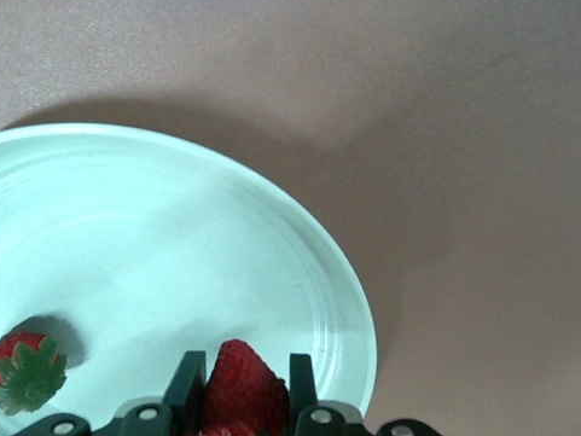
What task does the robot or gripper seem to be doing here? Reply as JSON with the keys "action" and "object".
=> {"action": "picking up or placing", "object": "strawberry"}
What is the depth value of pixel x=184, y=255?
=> ~18.2cm.
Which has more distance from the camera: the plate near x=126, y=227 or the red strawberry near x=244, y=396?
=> The plate.
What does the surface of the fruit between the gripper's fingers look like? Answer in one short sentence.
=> It is deep red with a bumpy, seeded texture.
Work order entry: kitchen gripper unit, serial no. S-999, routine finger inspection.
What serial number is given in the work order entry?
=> S-999
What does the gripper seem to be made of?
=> Black plastic or metal, with metal screws
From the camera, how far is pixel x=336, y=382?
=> ~19.8cm.
